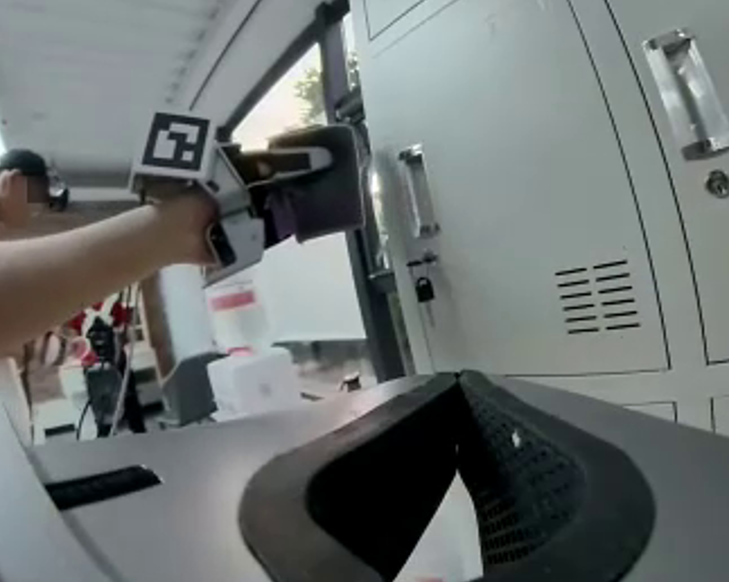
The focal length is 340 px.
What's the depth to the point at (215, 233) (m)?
Roughly 0.320 m.
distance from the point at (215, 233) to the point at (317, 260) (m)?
Roughly 1.589 m.
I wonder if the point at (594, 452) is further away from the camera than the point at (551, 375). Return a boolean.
False
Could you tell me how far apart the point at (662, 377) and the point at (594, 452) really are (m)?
Roughly 0.249 m.
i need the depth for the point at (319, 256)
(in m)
Roughly 1.882 m.
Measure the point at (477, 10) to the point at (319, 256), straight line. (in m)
Roughly 1.659 m.
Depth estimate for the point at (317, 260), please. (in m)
Roughly 1.900 m.
